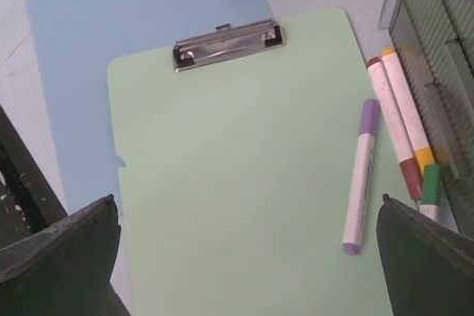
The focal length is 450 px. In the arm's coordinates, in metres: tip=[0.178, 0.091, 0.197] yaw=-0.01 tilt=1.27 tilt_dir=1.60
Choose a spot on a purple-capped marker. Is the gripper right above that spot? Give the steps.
Purple-capped marker: pixel (354, 229)
Where the gripper would land: (277, 276)
Error right in the picture ≈ 0.057 m
Error up in the picture ≈ 0.031 m
Picture right, in the arm's axes = (cos(yaw), sin(yaw)) = (cos(-0.01), sin(-0.01)) = (1.000, -0.010)
Picture up, in the arm's axes = (-sin(yaw), cos(yaw)) = (0.010, 1.000)
Move = error right · picture right + error up · picture up = 0.057 · (1.000, -0.010) + 0.031 · (0.010, 1.000) = (0.057, 0.030) m
Target = tip + move = (0.178, 0.091) + (0.057, 0.030) = (0.235, 0.121) m
Length of the move = √(0.057² + 0.030²) = 0.064 m
Lined up (within 0.02 m)? 0.064 ≥ 0.02, so no
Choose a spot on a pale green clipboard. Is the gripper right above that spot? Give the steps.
Pale green clipboard: pixel (265, 315)
Where the gripper would land: (277, 276)
Error right in the picture ≈ -0.009 m
Error up in the picture ≈ -0.027 m
Picture right, in the arm's axes = (cos(yaw), sin(yaw)) = (cos(-0.01), sin(-0.01)) = (1.000, -0.010)
Picture up, in the arm's axes = (-sin(yaw), cos(yaw)) = (0.010, 1.000)
Move = error right · picture right + error up · picture up = -0.009 · (1.000, -0.010) + (-0.027) · (0.010, 1.000) = (-0.009, -0.027) m
Target = tip + move = (0.178, 0.091) + (-0.009, -0.027) = (0.169, 0.064) m
Length of the move = √((-0.009)² + (-0.027)²) = 0.028 m
Lined up (within 0.02 m)? 0.028 ≥ 0.02, so no
